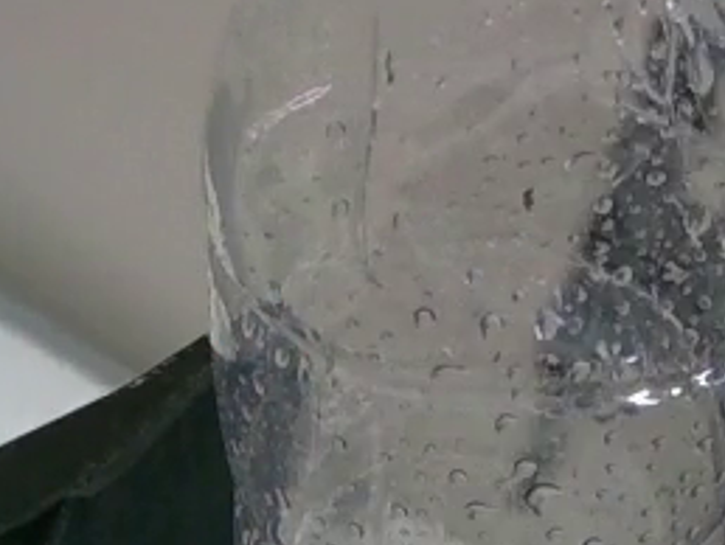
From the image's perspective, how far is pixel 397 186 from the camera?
82 mm

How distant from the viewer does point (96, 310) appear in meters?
0.839

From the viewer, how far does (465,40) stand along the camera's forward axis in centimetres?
7.9

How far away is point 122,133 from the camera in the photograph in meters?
0.759

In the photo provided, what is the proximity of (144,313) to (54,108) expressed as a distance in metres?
0.168

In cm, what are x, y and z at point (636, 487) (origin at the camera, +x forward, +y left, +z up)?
(9.0, -2.3, -1.8)

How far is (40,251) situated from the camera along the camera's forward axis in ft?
2.696

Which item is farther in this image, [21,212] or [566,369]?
[21,212]

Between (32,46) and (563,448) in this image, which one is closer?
(563,448)

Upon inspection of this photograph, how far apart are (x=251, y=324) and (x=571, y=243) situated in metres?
0.028

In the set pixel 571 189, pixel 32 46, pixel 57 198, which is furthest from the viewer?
pixel 57 198

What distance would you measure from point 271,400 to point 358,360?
0.010m

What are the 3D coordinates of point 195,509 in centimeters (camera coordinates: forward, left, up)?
(10.9, 1.5, -2.2)

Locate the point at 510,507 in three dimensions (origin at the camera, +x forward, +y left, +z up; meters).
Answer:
(0.090, -0.012, -0.019)

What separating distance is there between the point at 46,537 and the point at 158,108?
0.685m

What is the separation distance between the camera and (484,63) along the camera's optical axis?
0.079 metres

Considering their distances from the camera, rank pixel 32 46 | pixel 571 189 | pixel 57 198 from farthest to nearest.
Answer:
pixel 57 198, pixel 32 46, pixel 571 189

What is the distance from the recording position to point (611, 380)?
8.5 centimetres

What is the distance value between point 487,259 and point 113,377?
2.486 feet

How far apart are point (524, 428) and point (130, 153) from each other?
0.707 meters

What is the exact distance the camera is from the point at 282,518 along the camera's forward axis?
0.329ft

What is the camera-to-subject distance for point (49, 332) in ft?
2.636
